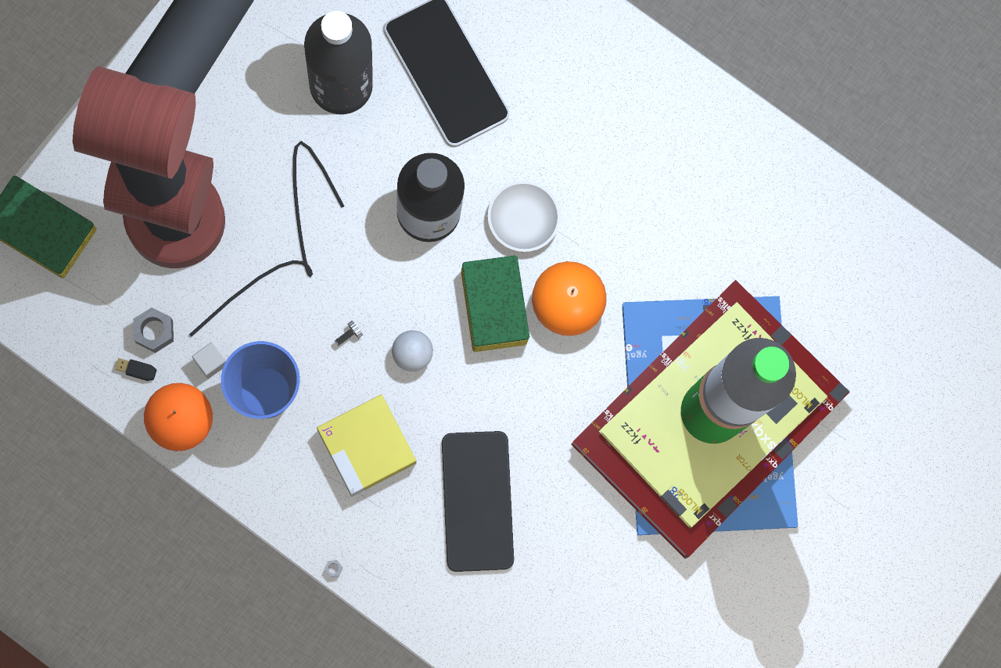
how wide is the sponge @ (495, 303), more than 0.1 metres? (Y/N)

N

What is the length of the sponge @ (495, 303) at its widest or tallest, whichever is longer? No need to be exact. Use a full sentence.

The actual length of the sponge @ (495, 303) is close to 0.1 metres.

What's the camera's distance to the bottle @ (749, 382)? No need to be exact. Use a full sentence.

Judging by eye, the bottle @ (749, 382) is 1.6 metres from the camera.

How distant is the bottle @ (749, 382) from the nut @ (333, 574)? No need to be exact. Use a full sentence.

The actual distance between the nut @ (333, 574) and the bottle @ (749, 382) is close to 0.5 metres.

